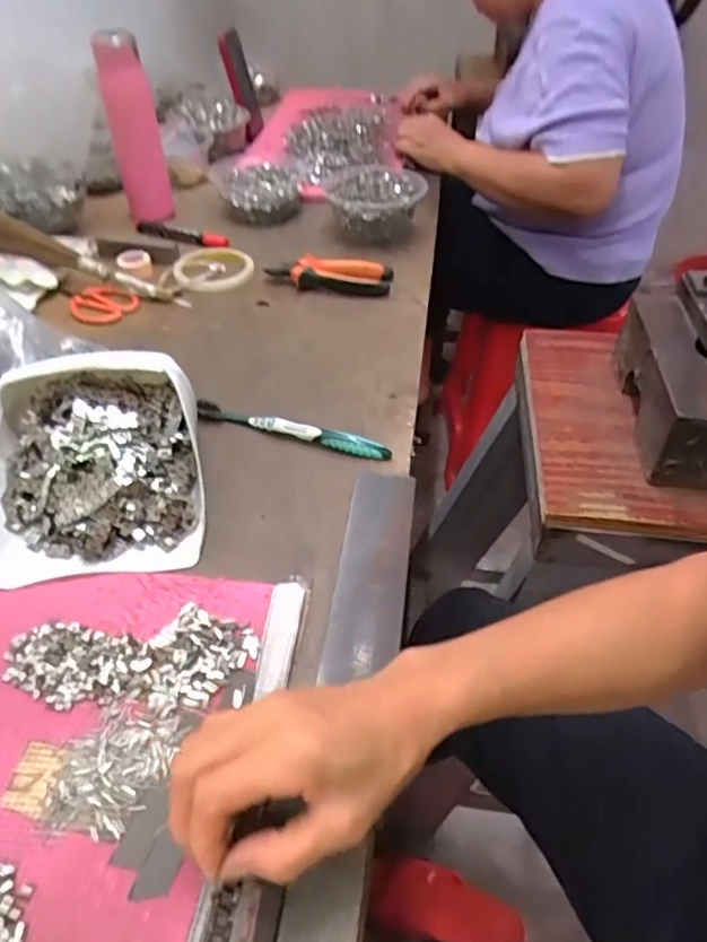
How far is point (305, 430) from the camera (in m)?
0.551
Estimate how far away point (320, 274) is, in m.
0.742
